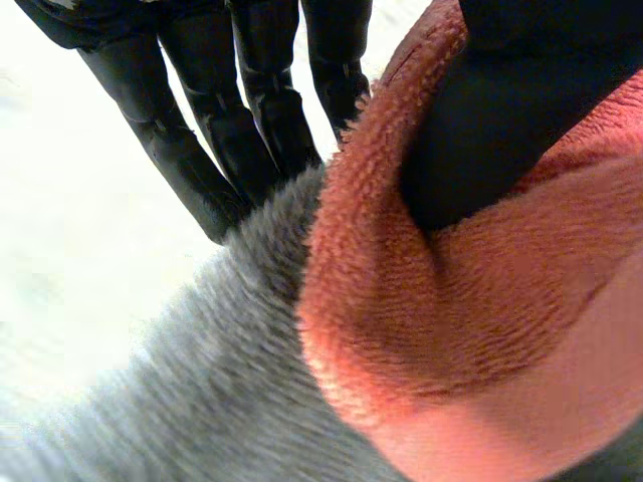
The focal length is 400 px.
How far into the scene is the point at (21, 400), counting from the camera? about 431 mm
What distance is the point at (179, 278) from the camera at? about 459 mm
